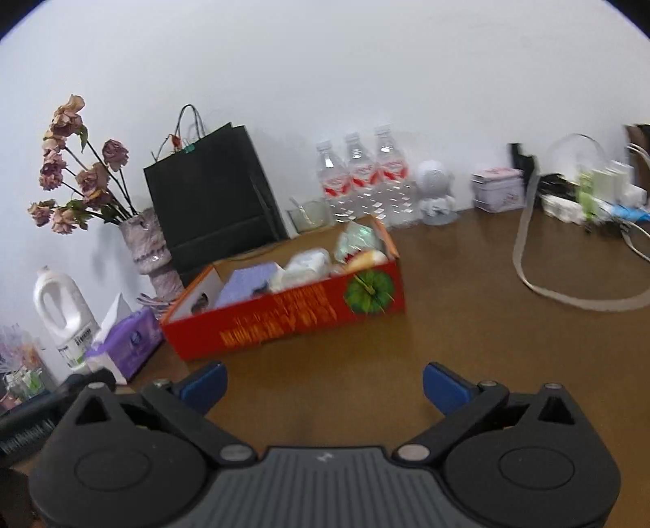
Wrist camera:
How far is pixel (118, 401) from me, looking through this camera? ~0.07 m
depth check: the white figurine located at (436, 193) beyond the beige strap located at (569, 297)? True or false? True
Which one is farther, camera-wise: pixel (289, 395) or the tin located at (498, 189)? The tin located at (498, 189)
